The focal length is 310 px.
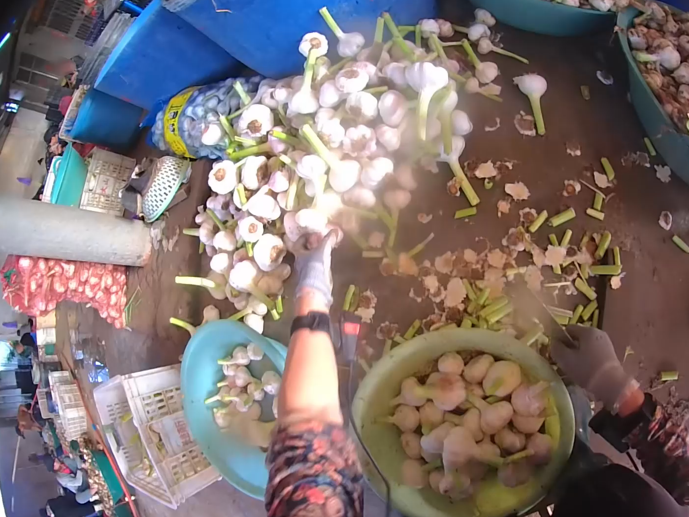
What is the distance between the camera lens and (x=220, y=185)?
585mm

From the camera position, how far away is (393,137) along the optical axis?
48.0cm

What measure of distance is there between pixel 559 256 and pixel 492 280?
0.428 ft

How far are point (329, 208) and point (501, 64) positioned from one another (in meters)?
0.504

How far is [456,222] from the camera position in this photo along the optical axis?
52.8 cm

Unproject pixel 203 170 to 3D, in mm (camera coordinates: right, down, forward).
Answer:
(-433, -269, 825)

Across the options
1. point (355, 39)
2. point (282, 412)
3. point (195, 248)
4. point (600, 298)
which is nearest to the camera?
point (282, 412)

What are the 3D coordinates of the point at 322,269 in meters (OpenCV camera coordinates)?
(-0.034, 0.017, 0.482)

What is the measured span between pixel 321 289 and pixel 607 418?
1.520 ft

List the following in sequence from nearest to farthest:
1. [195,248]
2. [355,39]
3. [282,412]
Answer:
[282,412], [355,39], [195,248]

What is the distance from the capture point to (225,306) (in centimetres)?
78.1

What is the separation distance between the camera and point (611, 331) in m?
0.353

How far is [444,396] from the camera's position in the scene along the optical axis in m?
0.412

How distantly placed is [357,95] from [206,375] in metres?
0.682

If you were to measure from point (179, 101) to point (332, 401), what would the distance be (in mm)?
931

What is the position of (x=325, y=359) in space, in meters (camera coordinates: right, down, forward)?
(-0.027, 0.128, 0.376)

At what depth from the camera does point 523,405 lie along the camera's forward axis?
0.344m

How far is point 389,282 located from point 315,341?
226 millimetres

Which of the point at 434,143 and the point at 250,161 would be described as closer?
the point at 434,143

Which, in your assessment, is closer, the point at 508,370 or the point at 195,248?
the point at 508,370

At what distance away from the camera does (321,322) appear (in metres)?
0.414

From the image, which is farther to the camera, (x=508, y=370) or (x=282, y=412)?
(x=508, y=370)

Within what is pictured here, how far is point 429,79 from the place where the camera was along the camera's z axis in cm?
40.3
